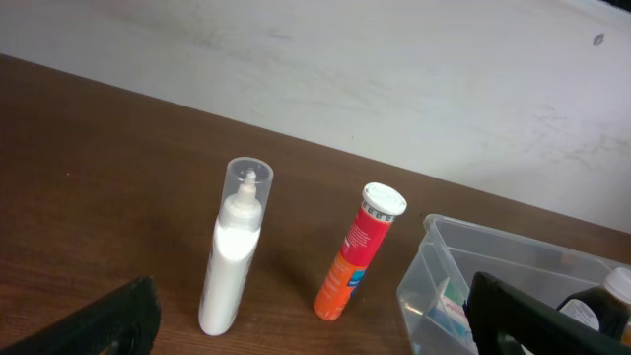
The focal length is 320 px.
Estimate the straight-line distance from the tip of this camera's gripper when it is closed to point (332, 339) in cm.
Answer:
21.5

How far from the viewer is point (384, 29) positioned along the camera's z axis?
537mm

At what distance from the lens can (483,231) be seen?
31.9 cm

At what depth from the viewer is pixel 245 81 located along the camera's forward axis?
0.570 meters

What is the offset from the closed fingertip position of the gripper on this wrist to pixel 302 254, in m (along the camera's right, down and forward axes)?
(-0.015, 0.052, 0.263)

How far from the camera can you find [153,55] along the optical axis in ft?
1.771

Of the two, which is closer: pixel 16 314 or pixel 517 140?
pixel 16 314

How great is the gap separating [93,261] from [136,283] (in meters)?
0.234

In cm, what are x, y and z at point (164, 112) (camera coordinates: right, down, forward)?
(-25.6, -11.0, 53.6)

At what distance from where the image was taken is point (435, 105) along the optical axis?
607 millimetres

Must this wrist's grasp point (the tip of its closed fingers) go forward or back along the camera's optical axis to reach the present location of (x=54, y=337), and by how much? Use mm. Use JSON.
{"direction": "back", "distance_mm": 35}

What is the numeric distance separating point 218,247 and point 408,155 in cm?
52.7

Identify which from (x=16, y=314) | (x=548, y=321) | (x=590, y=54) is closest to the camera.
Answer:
(x=548, y=321)

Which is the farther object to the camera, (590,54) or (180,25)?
(590,54)

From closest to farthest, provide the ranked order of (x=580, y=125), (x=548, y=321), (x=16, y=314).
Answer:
1. (x=548, y=321)
2. (x=16, y=314)
3. (x=580, y=125)

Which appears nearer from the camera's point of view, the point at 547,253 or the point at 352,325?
the point at 352,325

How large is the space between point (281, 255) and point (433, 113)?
42.9 cm

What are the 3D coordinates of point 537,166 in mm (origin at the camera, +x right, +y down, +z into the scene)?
(478, -26, 686)

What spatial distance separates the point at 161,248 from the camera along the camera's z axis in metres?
0.304

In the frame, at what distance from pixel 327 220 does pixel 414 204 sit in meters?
0.192

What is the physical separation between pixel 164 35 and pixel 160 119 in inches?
5.63

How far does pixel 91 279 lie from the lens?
0.255m

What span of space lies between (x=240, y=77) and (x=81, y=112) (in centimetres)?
24.6

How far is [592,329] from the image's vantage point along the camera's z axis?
6.3 centimetres

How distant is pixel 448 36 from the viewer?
1.797ft

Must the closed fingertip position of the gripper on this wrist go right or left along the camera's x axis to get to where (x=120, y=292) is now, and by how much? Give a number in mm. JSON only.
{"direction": "left", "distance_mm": 49}

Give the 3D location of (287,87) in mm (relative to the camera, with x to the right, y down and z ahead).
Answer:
(-53, -164, 579)
